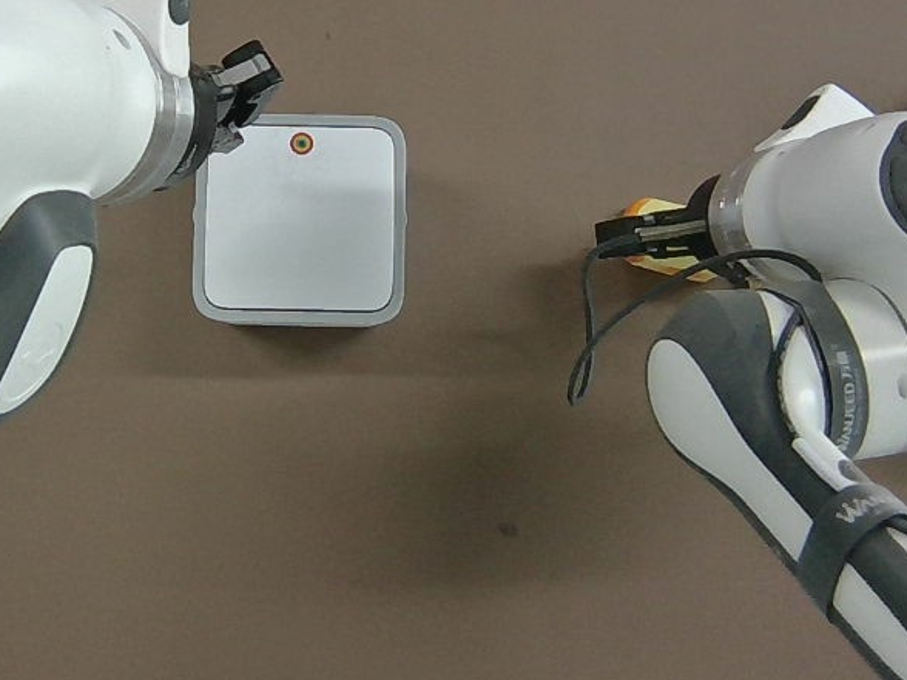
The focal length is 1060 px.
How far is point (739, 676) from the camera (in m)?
0.84
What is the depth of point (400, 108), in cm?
89.4
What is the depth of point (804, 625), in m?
0.85
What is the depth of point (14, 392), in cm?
40.4
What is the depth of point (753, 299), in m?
0.56
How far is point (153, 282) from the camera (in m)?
0.87
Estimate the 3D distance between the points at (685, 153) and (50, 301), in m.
0.66
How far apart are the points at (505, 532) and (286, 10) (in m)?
0.47
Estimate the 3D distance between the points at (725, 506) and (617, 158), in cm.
29.7
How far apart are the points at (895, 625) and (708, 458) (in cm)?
12.3
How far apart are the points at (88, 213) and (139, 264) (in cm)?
47.7
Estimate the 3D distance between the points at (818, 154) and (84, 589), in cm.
62.6
